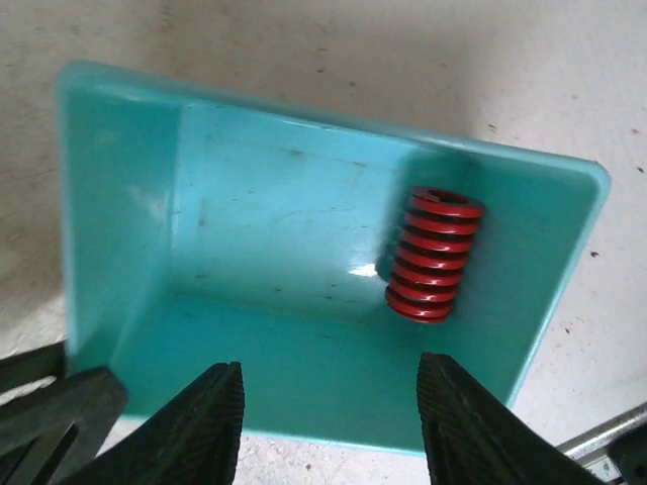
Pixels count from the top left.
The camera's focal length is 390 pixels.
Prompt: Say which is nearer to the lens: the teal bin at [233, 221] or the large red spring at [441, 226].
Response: The large red spring is in front.

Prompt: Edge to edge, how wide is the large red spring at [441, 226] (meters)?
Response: The large red spring at [441, 226]: about 0.027 meters.

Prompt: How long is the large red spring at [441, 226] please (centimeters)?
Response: Around 5.4 centimeters long.

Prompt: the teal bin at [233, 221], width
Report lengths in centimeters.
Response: I'd estimate 14.1 centimeters.

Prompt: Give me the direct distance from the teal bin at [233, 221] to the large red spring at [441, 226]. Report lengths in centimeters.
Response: The distance is about 9.0 centimeters.

